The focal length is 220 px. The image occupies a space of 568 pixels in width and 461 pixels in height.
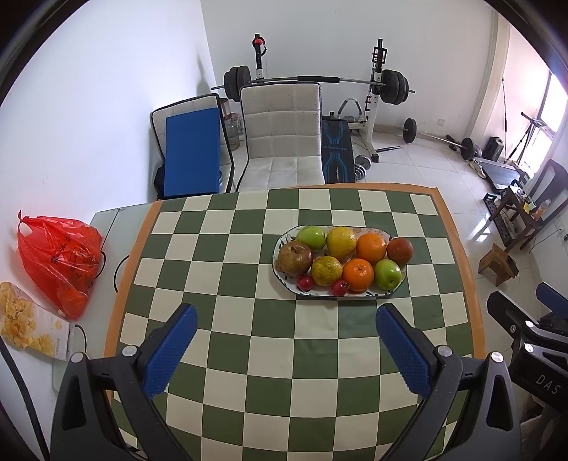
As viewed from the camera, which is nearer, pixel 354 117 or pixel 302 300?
pixel 302 300

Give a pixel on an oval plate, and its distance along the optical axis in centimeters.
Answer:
(280,270), 41.8 centimeters

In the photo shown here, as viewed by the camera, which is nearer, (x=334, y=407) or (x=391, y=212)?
(x=334, y=407)

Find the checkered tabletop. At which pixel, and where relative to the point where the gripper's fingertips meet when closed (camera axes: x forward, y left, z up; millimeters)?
(226, 312), offset (268, 115, -106)

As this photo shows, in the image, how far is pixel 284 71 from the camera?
5.139ft

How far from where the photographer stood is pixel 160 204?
578 mm

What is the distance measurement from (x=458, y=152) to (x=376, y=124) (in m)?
1.205

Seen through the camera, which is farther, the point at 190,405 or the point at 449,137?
the point at 449,137

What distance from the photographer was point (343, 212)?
0.518 m

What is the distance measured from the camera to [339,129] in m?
1.693

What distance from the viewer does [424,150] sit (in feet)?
6.262

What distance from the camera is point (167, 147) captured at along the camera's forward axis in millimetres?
912

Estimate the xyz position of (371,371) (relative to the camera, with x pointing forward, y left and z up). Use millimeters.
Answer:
(319, -154, -236)

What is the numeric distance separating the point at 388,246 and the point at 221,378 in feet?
1.325

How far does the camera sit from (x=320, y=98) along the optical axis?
0.885m

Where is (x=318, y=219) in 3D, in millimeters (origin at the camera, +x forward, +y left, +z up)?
(509, -78, 49)

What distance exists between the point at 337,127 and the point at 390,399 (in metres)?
1.956

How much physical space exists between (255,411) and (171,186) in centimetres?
101.3

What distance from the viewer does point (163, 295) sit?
0.421 m
